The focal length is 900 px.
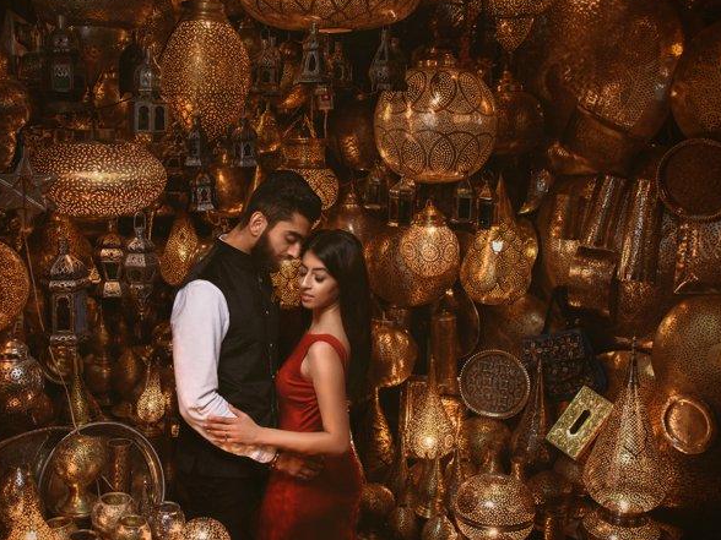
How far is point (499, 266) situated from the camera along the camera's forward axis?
7.71ft

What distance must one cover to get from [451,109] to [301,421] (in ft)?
2.53

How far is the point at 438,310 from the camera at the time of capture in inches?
95.6

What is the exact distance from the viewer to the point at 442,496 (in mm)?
2369

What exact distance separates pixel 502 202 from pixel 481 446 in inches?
25.5

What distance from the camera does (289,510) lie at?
2087mm

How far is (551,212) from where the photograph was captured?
245cm

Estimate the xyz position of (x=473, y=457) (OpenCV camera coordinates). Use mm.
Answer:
(298, 498, 2446)

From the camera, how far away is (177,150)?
195cm

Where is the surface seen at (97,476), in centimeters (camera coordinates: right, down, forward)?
(-57, 45, 190)

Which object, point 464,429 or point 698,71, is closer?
point 698,71

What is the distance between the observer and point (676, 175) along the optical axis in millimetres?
2151

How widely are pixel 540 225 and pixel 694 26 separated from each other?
62 centimetres

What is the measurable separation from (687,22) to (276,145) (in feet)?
3.45

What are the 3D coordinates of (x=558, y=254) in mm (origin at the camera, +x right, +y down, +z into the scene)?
(515, -43, 2427)

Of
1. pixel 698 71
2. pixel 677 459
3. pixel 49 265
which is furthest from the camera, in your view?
pixel 677 459

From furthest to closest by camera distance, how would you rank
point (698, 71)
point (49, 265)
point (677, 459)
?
point (677, 459) → point (698, 71) → point (49, 265)

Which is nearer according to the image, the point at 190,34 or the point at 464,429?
the point at 190,34

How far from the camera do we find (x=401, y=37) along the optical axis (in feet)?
7.62

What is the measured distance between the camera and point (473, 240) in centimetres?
239

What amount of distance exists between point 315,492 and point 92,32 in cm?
114

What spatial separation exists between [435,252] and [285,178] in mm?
427

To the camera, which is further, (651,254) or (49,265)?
(651,254)
